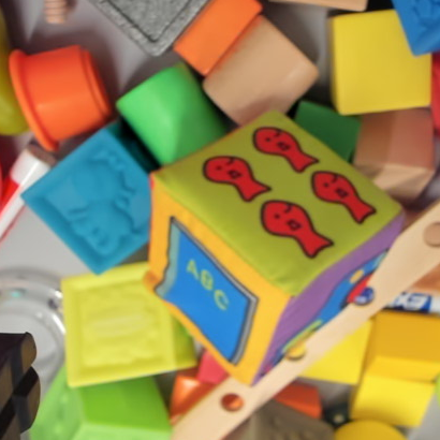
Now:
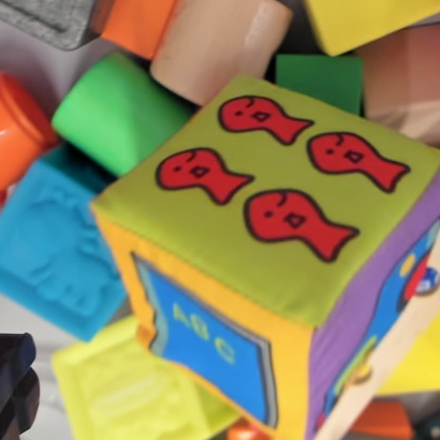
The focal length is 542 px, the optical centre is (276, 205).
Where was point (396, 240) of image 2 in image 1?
[355, 256]
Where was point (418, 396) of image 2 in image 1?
[332, 385]
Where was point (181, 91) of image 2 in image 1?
[224, 108]
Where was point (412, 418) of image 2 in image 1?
[323, 402]
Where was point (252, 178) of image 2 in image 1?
[270, 189]
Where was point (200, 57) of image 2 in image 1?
[245, 86]
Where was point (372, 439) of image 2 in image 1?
[289, 410]
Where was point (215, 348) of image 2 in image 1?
[213, 297]
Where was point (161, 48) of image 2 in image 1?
[216, 71]
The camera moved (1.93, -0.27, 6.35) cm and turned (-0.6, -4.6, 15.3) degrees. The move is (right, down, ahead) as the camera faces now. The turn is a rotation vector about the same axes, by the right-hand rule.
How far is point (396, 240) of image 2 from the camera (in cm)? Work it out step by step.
Same point in image 1: (355, 256)
Lens distortion: small
Corrected for the turn = (355, 256) rotated by (0.6, 4.6, -15.3) degrees = (410, 222)
Shift in y = 222 - 240 = -18 px
Pixels from centre = 222 - 205 = 17 px
Depth = (focal length * move down - pixels from centre * move ahead) / shift = (542 * (-0.27) - 17 * 6.35) / (-18) = (-146.34 - 107.95) / (-18) = -254.29 / (-18) = 14.1 cm
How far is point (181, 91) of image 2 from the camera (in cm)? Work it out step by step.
Same point in image 1: (224, 108)
Lens distortion: small
Corrected for the turn = (224, 108) rotated by (0.6, 4.6, -15.3) degrees = (243, 114)
Shift in x = 243 - 181 = 62 px
Pixels from centre = 243 - 276 = -33 px
Depth = (focal length * move right - pixels from centre * move ahead) / shift = (542 * 1.93 - (-33) * 6.35) / 62 = (1046.06 - (-209.55)) / 62 = 1255.61 / 62 = 20.3 cm
